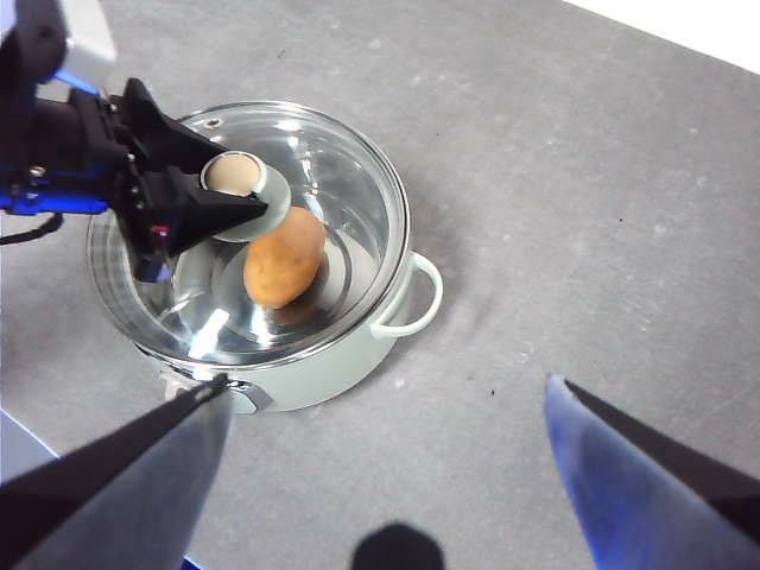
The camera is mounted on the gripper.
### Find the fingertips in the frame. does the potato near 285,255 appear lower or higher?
higher

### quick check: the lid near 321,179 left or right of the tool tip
left

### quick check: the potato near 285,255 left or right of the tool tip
left

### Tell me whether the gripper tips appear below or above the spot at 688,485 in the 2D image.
above

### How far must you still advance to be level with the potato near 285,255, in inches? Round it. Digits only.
12

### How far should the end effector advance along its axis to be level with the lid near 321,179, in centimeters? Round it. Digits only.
36

